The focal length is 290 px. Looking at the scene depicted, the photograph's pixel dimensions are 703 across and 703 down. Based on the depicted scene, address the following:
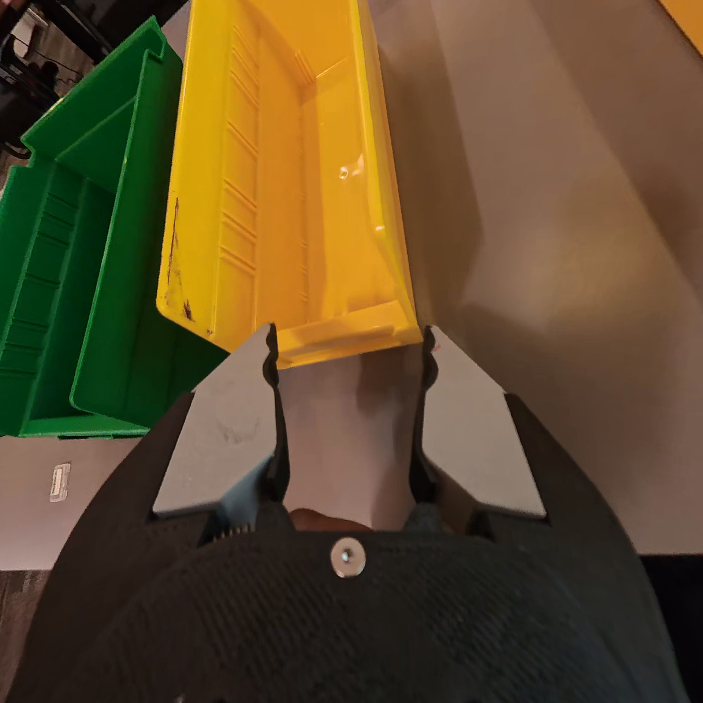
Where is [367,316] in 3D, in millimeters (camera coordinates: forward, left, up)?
(142, -8, 17)

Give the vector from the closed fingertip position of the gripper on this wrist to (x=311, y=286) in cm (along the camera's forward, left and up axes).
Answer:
(6.7, 3.0, 3.4)

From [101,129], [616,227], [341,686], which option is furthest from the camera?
[101,129]

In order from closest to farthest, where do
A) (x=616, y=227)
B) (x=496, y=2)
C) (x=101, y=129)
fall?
(x=616, y=227), (x=496, y=2), (x=101, y=129)

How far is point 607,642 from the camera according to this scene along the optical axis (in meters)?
0.044

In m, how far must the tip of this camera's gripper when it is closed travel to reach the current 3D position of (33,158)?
0.398

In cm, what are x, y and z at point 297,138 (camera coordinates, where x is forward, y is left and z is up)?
(24.8, 4.5, 17.9)

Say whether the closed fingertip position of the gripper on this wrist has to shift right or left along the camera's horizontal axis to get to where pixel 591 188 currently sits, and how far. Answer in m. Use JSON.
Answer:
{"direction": "right", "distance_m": 0.130}

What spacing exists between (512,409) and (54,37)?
615.1 centimetres

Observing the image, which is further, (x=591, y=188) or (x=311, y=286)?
(x=311, y=286)

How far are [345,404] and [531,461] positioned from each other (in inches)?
5.23

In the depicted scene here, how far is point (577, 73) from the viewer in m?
0.176

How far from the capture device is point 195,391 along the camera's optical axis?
0.092 meters

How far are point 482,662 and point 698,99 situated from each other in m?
0.252

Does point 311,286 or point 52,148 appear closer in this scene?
point 311,286

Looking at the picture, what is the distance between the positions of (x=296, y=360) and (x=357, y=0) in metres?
0.183

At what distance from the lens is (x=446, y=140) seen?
20.5 cm

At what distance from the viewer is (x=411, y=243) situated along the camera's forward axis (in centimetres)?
19.9

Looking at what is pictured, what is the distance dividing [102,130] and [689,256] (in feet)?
1.499

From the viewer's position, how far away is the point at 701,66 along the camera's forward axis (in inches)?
5.89

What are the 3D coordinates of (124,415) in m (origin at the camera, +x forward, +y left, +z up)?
(0.164, 0.127, -0.036)

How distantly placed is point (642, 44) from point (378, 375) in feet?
0.779

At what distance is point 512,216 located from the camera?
0.572 ft

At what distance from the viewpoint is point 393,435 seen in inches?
6.93

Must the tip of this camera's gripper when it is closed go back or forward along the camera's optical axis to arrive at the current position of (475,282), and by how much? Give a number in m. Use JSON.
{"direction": "forward", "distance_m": 0.022}

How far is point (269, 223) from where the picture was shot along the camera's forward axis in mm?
202

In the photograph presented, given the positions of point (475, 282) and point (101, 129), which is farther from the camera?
point (101, 129)
